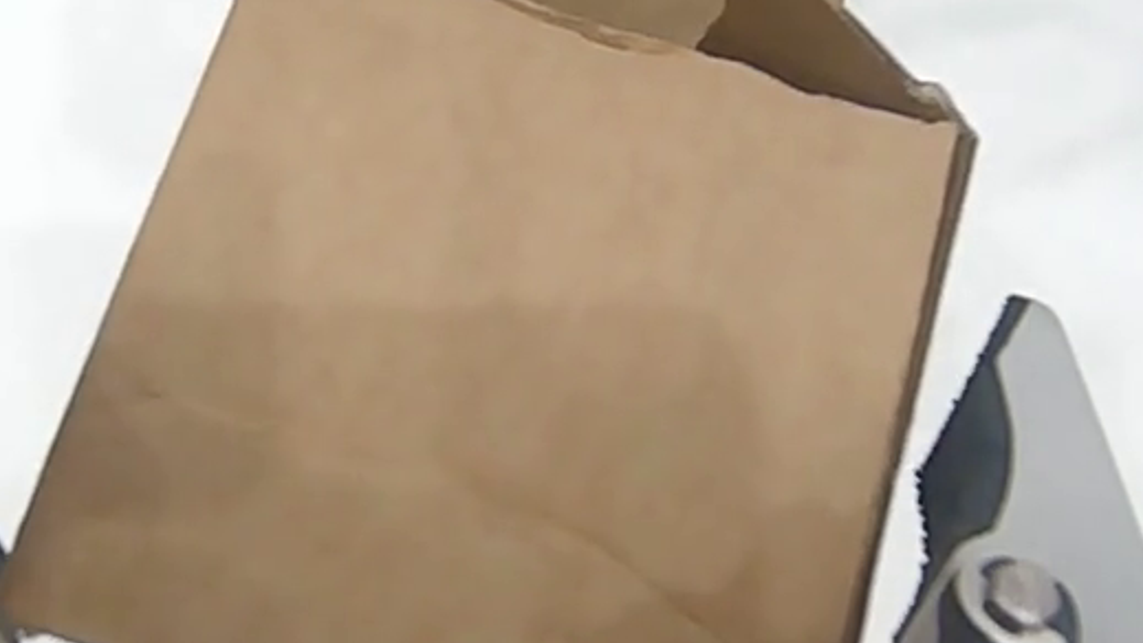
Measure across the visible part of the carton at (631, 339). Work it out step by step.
Physical size ≈ 8.1 cm
Edges: (163, 175), (905, 435)
Size in pixels = sqrt((905 - 163)^2 + (435 - 175)^2) = 786 px
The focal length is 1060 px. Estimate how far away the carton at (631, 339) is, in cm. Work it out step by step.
Distance from the camera = focal length * physical size / size in pixels = 1060 * 8.1 / 786 = 10.9 cm
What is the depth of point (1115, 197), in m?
0.20
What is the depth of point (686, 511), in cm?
10.0
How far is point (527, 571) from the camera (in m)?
0.10
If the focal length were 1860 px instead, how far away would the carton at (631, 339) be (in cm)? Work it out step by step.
Distance from the camera = focal length * physical size / size in pixels = 1860 * 8.1 / 786 = 19.2 cm
